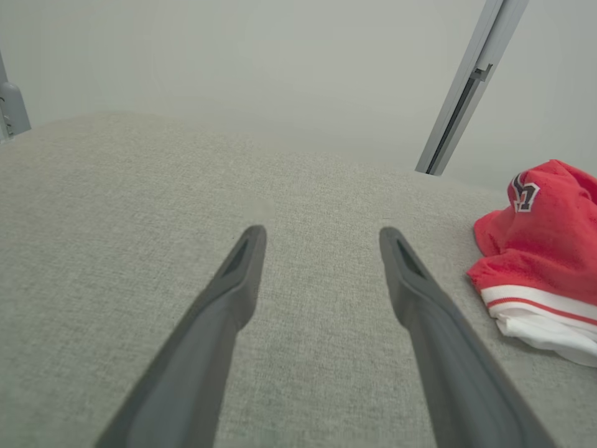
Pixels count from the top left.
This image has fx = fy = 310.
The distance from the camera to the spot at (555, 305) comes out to 7 in.
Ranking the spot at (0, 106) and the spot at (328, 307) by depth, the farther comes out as the spot at (0, 106).
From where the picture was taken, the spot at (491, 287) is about 8 in away.
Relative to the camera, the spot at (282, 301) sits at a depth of 8 in.
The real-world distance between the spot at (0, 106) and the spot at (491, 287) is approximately 44 in.
